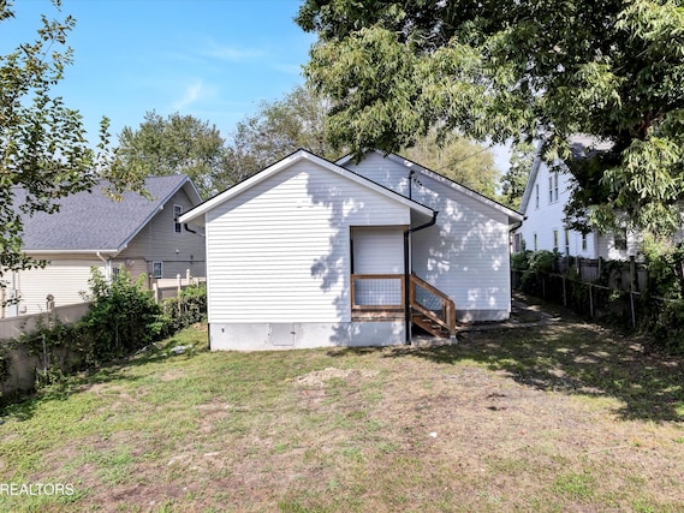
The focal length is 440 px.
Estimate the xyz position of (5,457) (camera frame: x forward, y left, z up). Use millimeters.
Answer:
(5173, 3893, -2323)

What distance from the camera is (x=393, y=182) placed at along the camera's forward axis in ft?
47.4

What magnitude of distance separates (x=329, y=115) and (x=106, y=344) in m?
7.10

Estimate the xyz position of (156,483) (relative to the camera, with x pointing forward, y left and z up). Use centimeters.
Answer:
(435, 181, -222)

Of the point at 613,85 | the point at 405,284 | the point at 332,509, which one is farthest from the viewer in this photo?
the point at 405,284

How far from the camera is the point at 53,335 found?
27.5ft

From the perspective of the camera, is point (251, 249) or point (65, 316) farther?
point (251, 249)

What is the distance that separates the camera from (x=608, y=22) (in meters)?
7.36

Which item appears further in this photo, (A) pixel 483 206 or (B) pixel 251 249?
(A) pixel 483 206

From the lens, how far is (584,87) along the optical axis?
6564mm

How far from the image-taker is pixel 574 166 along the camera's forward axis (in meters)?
11.2

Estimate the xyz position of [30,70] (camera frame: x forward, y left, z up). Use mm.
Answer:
(6956, 4847, 2903)

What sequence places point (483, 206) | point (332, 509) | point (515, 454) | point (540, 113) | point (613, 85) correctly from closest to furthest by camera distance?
point (332, 509)
point (515, 454)
point (613, 85)
point (540, 113)
point (483, 206)

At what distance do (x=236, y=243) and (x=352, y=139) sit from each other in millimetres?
4650

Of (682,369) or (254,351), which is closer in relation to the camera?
(682,369)

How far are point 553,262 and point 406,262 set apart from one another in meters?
11.0

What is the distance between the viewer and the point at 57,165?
7.34 meters

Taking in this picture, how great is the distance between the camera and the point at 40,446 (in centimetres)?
545

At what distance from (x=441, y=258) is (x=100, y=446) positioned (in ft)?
34.6

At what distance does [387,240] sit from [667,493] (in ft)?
27.1

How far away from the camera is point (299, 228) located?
11.0 m

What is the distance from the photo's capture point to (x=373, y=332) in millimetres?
10824

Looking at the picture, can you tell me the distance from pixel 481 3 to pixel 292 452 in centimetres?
766
